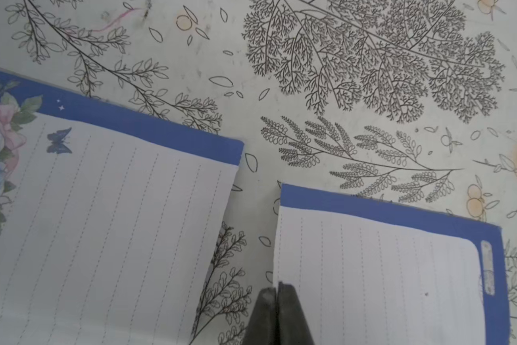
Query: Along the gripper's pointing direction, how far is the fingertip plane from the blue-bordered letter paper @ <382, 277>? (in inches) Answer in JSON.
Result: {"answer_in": 1.0}
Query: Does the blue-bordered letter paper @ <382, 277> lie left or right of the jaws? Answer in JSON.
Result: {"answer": "right"}
